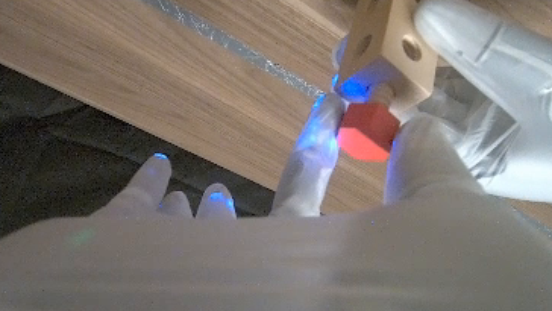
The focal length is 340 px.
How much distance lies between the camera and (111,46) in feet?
1.306

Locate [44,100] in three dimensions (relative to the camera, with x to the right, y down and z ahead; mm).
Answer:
(-347, -75, 488)

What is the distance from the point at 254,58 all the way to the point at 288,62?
38mm

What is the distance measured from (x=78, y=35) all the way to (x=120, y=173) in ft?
0.653

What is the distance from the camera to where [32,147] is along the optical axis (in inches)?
18.35

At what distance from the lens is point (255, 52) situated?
1.203 ft

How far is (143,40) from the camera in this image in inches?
15.01

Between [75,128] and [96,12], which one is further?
[75,128]

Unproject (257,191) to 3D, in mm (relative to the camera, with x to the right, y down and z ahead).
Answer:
(-38, 65, 628)

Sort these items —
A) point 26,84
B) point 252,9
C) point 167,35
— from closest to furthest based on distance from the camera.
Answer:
point 252,9 → point 167,35 → point 26,84

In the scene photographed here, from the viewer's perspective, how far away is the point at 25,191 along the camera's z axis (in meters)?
0.446

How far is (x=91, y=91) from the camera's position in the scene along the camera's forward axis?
1.577 feet

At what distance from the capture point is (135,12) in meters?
0.351

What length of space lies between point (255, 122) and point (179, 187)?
0.184 m

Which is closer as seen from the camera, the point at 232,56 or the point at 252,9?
the point at 252,9

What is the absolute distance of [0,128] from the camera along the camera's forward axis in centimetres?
45.4

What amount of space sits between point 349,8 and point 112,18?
244 mm

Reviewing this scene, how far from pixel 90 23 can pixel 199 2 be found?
14.1 centimetres

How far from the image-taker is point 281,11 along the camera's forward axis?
322mm

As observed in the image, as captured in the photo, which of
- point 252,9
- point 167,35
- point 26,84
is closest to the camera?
point 252,9

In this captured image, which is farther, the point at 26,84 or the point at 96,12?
the point at 26,84

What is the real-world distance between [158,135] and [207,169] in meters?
0.098

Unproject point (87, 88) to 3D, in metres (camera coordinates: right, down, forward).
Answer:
(-0.274, -0.088, 0.476)
